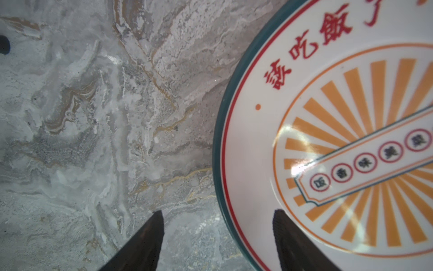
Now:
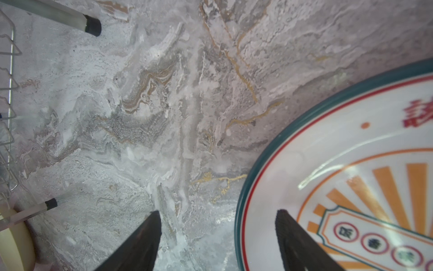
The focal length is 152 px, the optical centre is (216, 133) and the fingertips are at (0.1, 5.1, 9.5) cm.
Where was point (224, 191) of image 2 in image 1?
[161, 197]
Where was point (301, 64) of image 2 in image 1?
[204, 74]
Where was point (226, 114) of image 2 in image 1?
[152, 123]
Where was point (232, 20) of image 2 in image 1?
[144, 39]
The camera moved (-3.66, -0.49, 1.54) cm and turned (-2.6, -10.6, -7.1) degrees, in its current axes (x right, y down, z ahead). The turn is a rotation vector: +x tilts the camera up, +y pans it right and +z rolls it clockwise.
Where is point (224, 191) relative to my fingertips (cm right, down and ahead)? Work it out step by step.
Same point in image 1: (161, 197)
Lens distortion: small
Corrected for the turn = (161, 197) rotated by (2.6, 10.6, 7.1) degrees = (185, 181)
Parallax in x = 185 − 224 = -39 px
Pixels from centre = 185 − 216 = -31 px
Depth = (focal length × move right − pixels from centre × move ahead) / parallax = (152 × (-3.66) − (-31) × 1.54) / (-39) = (-556.32 − (-47.74)) / (-39) = -508.58 / (-39) = 13.0 cm
Right of the camera ≈ 0.7 cm
Down from the camera ≈ 4.7 cm
Offset = (right, down, depth) − fingertips = (0.7, 4.7, 13.0) − (0.1, 5.1, 9.5) = (0.6, -0.4, 3.5) cm
Would the fingertips close on that exact spot? no
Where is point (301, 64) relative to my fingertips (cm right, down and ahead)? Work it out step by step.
Same point in image 1: (204, 74)
Lens distortion: small
Corrected for the turn = (204, 74) rotated by (2.6, 10.6, 7.1) degrees = (240, 66)
Parallax in x = 240 − 301 = -61 px
Pixels from centre = 240 − 216 = 24 px
Depth = (focal length × move right − pixels from centre × move ahead) / parallax = (152 × (-3.66) − 24 × 1.54) / (-61) = (-556.32 − 36.96) / (-61) = -593.28 / (-61) = 9.7 cm
Right of the camera ≈ 5.4 cm
Down from the camera ≈ -4.1 cm
Offset = (right, down, depth) − fingertips = (5.4, -4.1, 9.7) − (0.1, 5.1, 9.5) = (5.3, -9.2, 0.2) cm
Would the fingertips close on that exact spot? no
